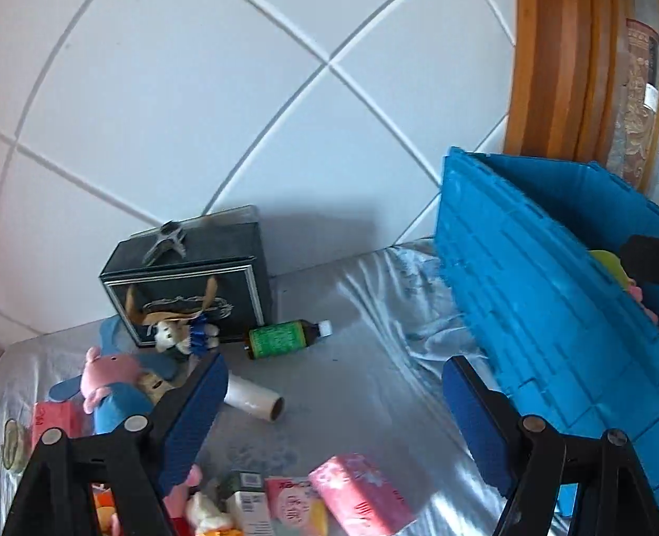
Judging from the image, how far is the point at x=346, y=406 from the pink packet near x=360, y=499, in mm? Just about 196mm.
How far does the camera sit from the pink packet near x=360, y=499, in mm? Depth: 281mm.
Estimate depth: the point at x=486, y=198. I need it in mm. 391mm.
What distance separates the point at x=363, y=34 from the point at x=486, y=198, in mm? Just about 369mm.
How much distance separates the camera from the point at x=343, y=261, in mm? Maybe 754mm.
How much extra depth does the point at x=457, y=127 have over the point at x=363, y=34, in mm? My estimate is 202mm.
